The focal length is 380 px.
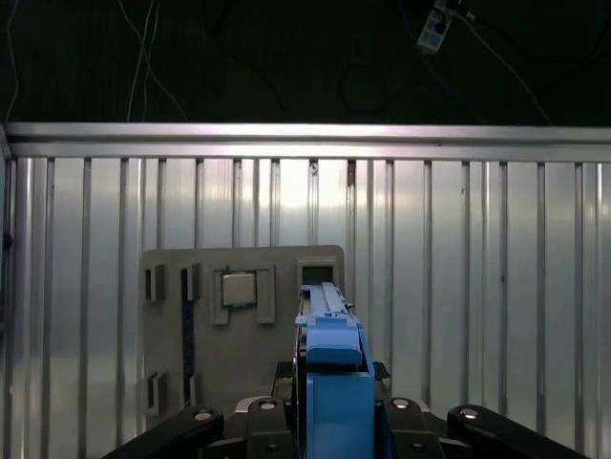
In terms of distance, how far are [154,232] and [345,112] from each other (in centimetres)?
94.5

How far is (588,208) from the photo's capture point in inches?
15.59

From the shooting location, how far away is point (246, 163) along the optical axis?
400mm

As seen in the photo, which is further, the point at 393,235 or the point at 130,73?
the point at 130,73

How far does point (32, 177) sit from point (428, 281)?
0.434 meters

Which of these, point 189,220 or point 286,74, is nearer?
point 189,220

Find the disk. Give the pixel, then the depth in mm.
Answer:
[334,378], 121 mm

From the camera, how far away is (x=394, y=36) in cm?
121.3

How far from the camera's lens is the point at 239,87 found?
121.8 cm

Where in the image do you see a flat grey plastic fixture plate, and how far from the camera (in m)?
(173,335), 0.386 m

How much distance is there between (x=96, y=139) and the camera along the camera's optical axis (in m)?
0.402

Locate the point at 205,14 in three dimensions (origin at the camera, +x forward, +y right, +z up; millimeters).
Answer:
(1226, -318, 714)

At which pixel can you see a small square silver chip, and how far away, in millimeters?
(237,288), 378 millimeters

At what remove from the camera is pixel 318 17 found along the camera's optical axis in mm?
1211

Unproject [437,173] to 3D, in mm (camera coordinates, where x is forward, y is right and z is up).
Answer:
(398, 142, 63)

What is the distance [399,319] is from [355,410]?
290mm

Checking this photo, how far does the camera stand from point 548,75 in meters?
1.228

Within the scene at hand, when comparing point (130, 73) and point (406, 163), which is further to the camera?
point (130, 73)

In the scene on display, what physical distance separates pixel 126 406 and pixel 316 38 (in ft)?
3.847

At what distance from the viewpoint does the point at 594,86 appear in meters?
1.228
